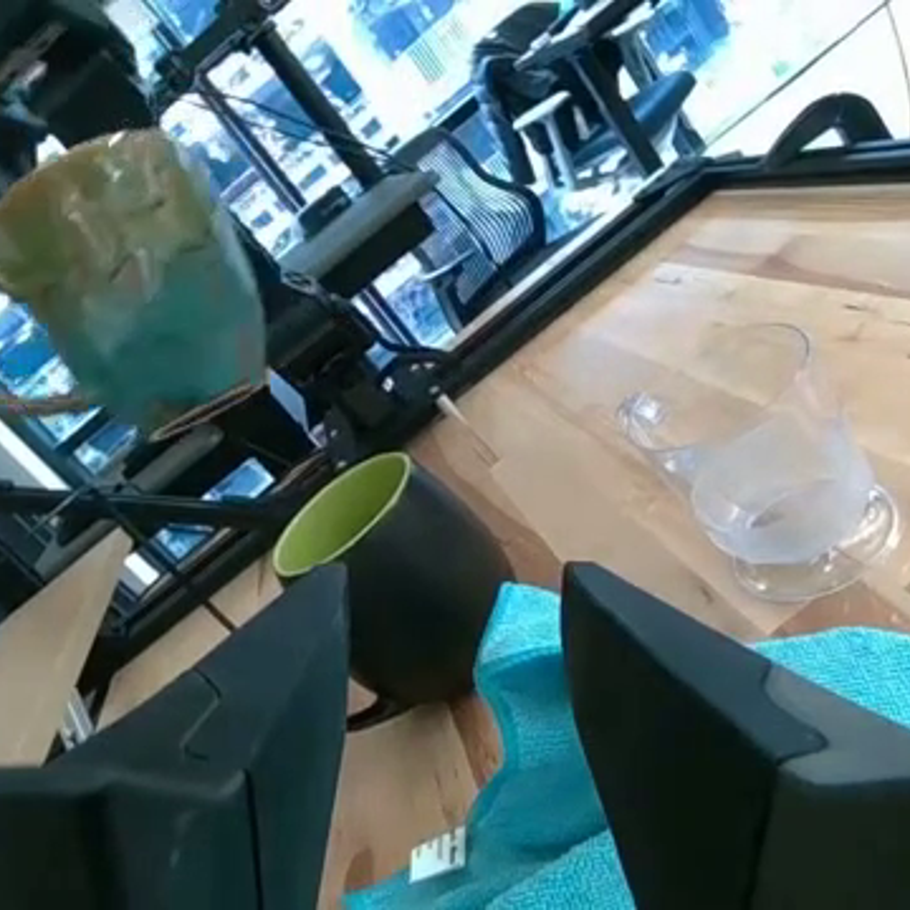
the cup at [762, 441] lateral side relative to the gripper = right
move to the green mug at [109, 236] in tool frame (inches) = left 5 / up 1 / forward 10
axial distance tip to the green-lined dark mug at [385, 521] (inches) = 9
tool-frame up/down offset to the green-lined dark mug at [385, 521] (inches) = down 4
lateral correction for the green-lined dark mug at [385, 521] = left
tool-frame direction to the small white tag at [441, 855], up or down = down
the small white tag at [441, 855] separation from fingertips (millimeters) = 253
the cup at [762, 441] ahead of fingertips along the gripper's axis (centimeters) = 18
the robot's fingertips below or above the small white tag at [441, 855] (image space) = above
